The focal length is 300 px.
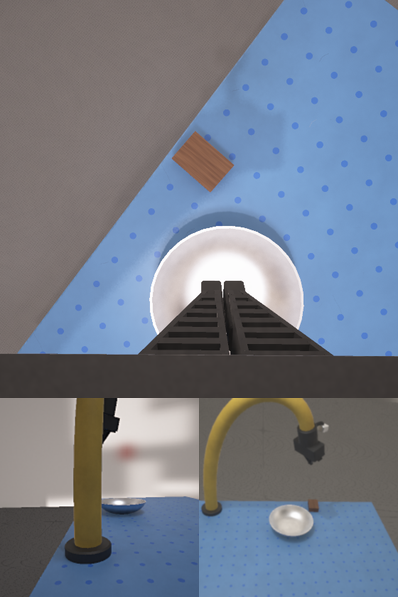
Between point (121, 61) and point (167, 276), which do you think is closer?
point (167, 276)

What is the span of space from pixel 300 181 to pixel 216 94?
0.547 feet

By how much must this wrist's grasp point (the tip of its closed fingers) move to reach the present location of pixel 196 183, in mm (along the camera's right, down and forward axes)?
(-13, -63, 282)

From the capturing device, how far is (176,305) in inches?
15.92

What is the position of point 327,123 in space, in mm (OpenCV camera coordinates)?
(177, -103, 406)

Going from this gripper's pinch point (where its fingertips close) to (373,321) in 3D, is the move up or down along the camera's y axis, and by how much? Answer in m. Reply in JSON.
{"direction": "down", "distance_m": 0.131}

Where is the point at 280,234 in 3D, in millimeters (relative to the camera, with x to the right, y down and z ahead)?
(114, 49, 412)

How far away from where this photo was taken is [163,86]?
116.6 cm

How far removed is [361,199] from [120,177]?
37.23 inches

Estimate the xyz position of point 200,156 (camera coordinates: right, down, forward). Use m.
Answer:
(0.001, -0.055, 0.385)

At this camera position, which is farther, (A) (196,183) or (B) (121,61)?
(B) (121,61)

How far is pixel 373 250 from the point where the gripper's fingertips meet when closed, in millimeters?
368

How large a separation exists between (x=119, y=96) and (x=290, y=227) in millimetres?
984

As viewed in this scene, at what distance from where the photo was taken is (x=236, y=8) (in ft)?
3.782

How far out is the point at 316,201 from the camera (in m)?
0.410

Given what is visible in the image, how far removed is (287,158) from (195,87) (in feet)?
2.817

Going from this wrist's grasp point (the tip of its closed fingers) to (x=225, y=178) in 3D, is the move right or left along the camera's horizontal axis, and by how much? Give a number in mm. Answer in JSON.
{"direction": "right", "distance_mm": 26}

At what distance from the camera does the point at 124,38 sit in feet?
3.811

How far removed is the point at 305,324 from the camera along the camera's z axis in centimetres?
41.6

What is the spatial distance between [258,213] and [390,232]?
18.4cm

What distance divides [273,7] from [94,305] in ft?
4.057

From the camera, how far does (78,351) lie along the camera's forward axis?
422mm

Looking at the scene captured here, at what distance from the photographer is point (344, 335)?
416 mm

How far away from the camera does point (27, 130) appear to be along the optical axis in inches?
46.40

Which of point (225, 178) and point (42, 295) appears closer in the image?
point (225, 178)
